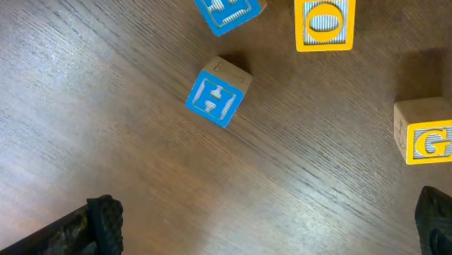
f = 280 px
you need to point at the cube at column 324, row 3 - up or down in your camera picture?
Up.
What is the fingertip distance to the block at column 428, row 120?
12.3cm.
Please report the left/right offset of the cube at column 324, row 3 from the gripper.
3.3cm to the right.
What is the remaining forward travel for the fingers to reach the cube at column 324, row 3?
7.9cm.
